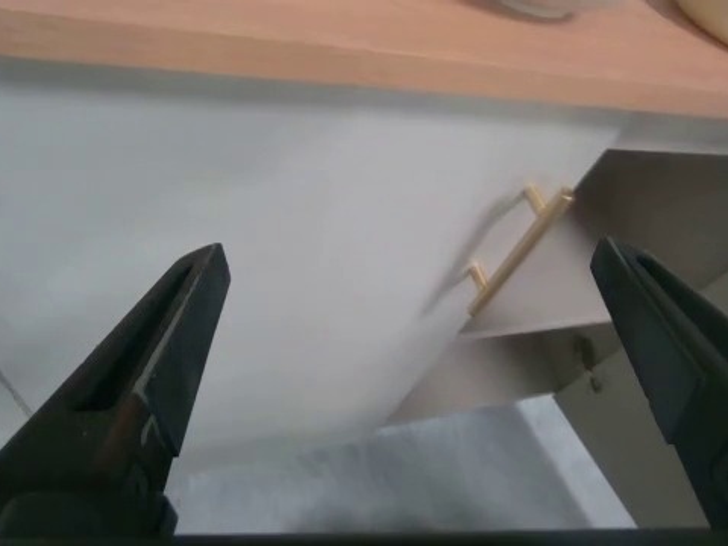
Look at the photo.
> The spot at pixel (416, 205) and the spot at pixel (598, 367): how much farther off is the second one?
by 494 mm
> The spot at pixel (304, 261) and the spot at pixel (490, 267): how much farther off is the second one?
by 71 mm
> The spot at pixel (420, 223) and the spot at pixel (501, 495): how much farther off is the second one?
by 561 mm
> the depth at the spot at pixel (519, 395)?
890 mm.
